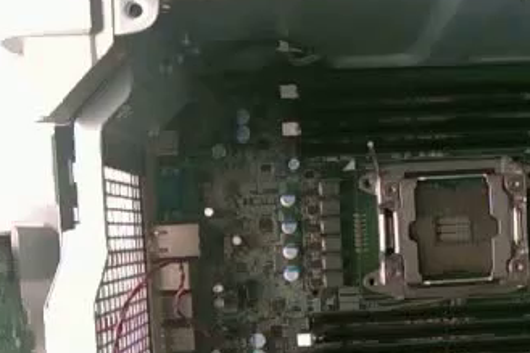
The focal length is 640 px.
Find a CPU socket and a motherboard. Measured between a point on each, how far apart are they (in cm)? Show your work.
CPU socket: pixel (451, 215), depth ≈ 35.8 cm
Motherboard: pixel (437, 279), depth ≈ 35.8 cm
Difference in the image plane ≈ 3.7 cm
Depth difference = 35.8 - 35.8 = 0.0 cm
Total distance = √(difference in the image plane² + depth difference²) = √(3.7² + 0.0²) = 3.7 cm
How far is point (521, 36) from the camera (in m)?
0.310
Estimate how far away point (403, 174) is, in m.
0.357
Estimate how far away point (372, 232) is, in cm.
35.9
